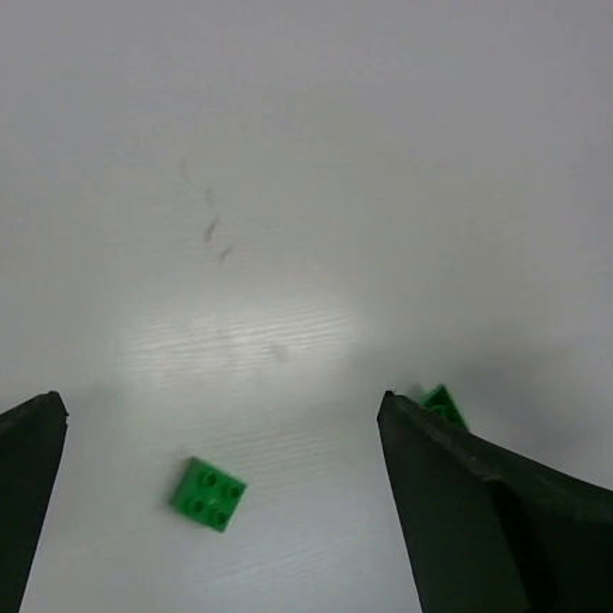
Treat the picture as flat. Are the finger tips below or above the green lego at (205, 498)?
above
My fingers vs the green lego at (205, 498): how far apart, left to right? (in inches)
left: 0.6 in
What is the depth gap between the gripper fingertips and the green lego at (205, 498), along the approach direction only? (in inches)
2.0 in
